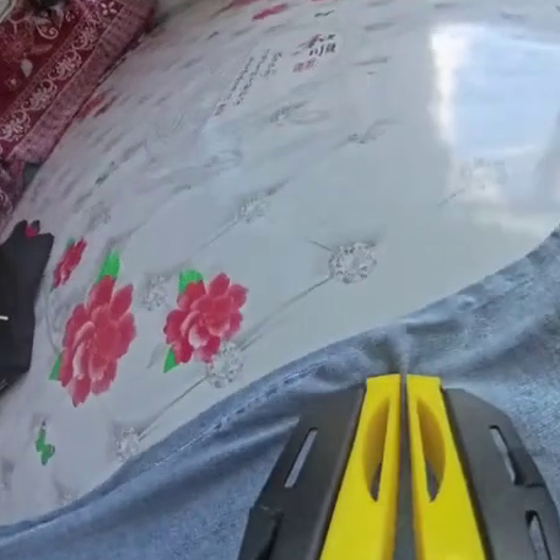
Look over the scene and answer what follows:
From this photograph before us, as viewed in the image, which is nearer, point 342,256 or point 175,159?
point 342,256

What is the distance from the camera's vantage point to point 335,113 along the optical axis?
15.26 inches

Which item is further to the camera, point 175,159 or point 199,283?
point 175,159

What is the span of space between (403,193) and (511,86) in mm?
203

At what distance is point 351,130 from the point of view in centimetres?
35.7

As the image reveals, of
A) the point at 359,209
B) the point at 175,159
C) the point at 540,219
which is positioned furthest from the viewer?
the point at 175,159

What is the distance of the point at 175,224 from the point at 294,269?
0.192 meters

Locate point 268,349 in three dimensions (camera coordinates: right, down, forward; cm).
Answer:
(-1.0, 5.2, 26.6)

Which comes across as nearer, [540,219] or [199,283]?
[540,219]

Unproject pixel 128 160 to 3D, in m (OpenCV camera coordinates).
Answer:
(-0.275, -0.221, 0.609)

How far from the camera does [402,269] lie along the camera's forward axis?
245 mm

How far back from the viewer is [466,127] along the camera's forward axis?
0.968 feet

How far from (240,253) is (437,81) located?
291 millimetres

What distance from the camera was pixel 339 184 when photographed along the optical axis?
0.320m

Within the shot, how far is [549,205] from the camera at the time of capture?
21.6cm

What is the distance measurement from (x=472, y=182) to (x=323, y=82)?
276mm

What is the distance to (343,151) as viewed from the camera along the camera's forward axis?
0.343 meters

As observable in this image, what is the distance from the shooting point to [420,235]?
0.253 m

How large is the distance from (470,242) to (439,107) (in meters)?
0.183

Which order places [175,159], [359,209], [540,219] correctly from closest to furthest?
[540,219]
[359,209]
[175,159]

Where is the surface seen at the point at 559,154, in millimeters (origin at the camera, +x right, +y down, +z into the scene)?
(228, -132, 237)

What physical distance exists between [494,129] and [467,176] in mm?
73

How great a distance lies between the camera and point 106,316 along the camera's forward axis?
16.03 inches
